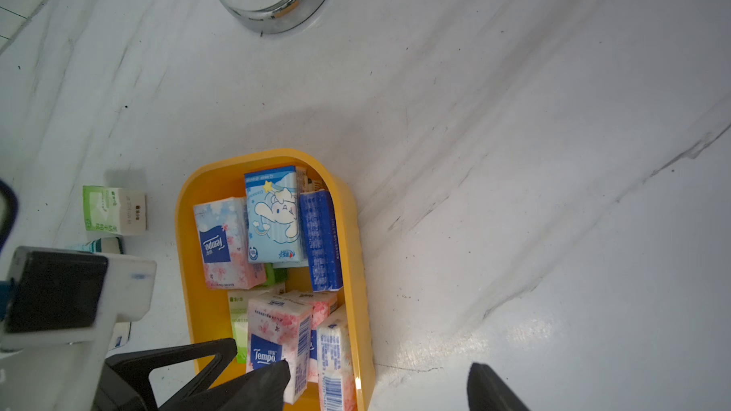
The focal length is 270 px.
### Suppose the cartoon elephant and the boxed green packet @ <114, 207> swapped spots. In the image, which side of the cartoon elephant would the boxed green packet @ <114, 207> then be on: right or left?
right

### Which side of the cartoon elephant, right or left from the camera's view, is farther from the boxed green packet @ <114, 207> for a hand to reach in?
right

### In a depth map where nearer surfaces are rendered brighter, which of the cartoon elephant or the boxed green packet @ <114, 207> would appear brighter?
the cartoon elephant

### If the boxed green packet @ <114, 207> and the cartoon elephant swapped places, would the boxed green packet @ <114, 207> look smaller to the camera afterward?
no

